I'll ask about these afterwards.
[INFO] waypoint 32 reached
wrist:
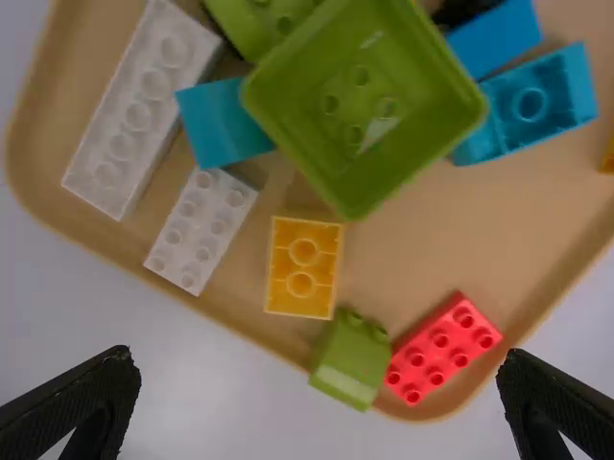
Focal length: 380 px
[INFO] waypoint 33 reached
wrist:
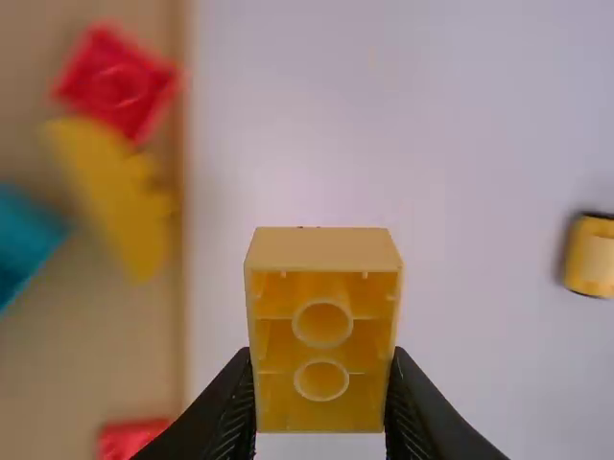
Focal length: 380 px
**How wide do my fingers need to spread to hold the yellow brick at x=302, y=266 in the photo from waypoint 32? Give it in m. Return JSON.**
{"estimate_m": 0.033}

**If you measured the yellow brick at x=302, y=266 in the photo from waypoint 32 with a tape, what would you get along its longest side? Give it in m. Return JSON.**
{"estimate_m": 0.047}

